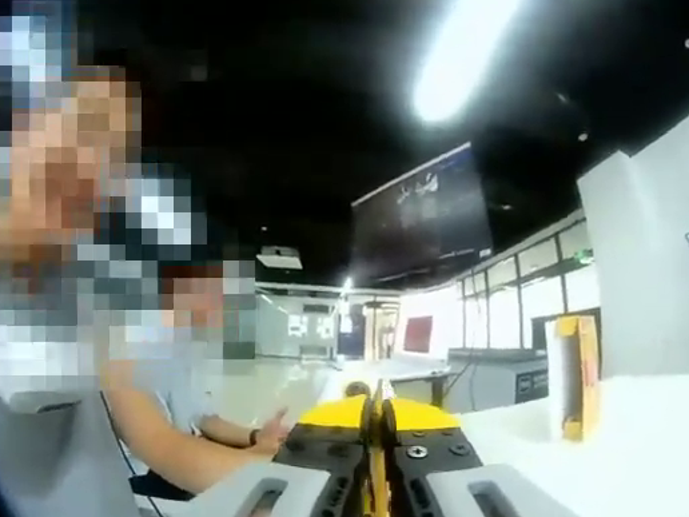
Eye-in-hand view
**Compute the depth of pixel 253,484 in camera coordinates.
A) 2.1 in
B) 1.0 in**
A)

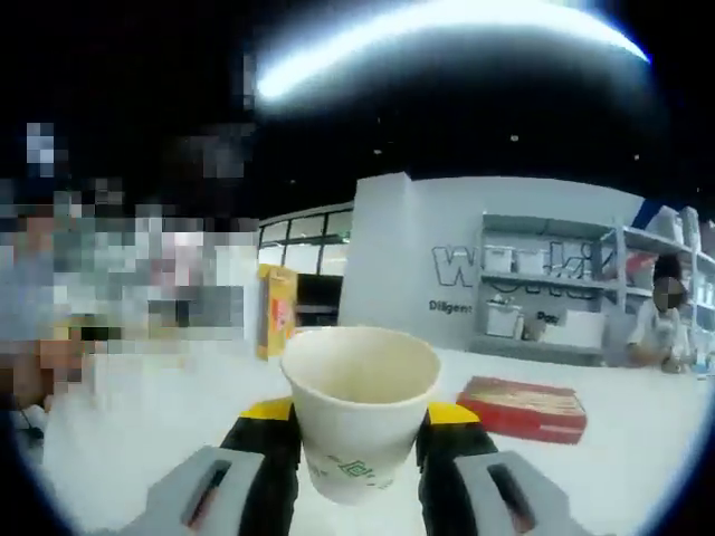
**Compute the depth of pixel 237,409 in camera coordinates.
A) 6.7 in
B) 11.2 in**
B)

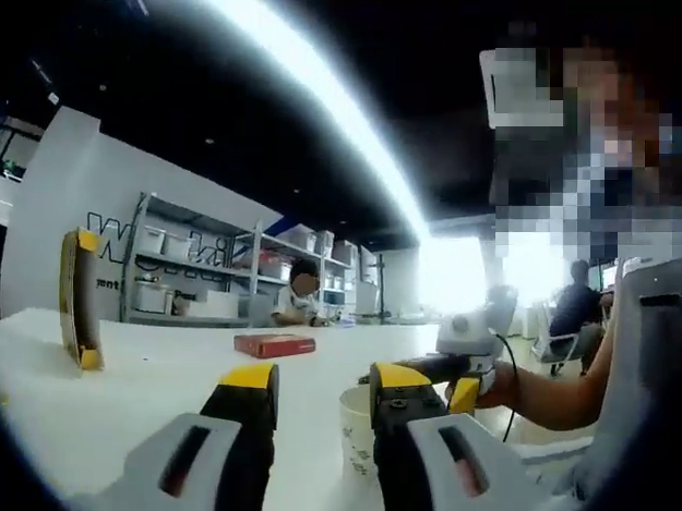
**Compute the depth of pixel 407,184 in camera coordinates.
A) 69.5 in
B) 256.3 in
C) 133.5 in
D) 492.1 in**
C)

